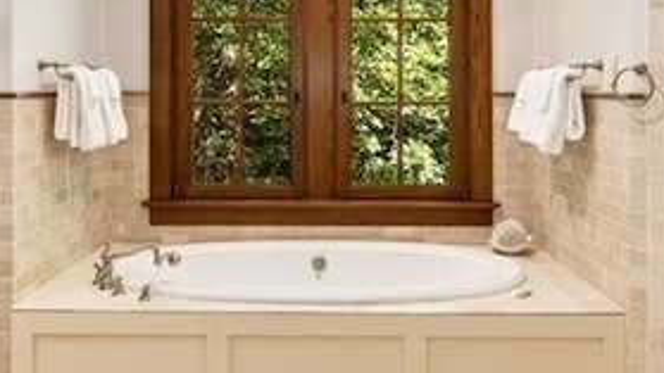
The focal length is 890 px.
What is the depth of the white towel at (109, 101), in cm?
392.6
